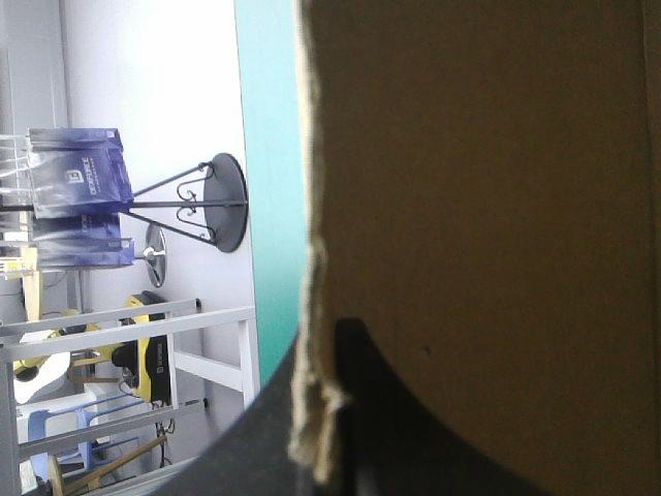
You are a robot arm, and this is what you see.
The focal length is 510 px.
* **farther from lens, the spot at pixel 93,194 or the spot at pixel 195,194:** spot at pixel 195,194
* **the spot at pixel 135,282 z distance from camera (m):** 4.0
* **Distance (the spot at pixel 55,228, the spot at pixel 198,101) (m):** 1.1
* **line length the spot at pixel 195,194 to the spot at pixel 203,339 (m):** 0.9
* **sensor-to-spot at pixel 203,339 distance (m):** 3.3
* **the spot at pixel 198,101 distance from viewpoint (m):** 3.1
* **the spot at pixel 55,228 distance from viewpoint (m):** 2.6
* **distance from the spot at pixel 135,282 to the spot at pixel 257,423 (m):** 4.2
